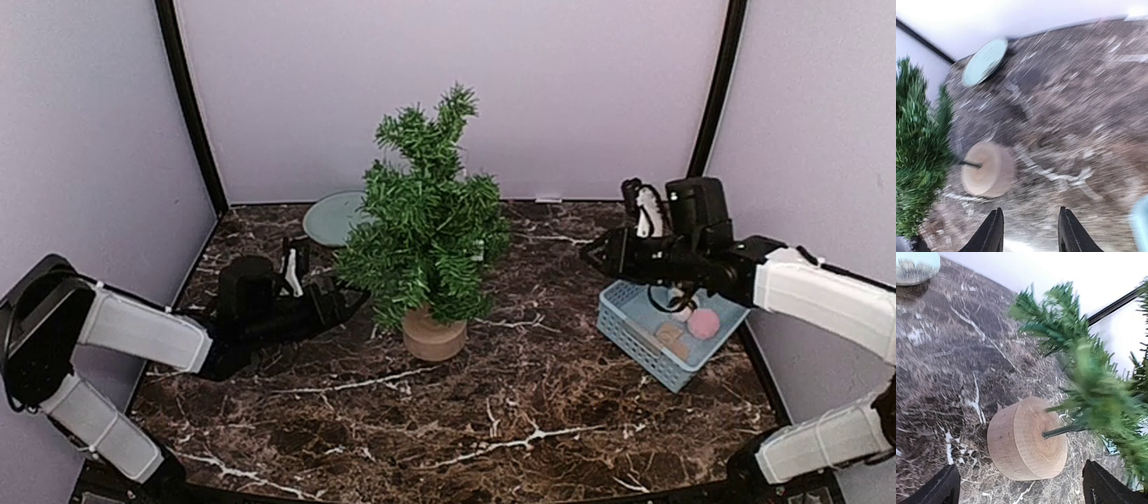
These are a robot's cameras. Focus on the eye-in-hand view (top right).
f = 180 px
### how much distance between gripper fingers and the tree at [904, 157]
Approx. 16.8 cm

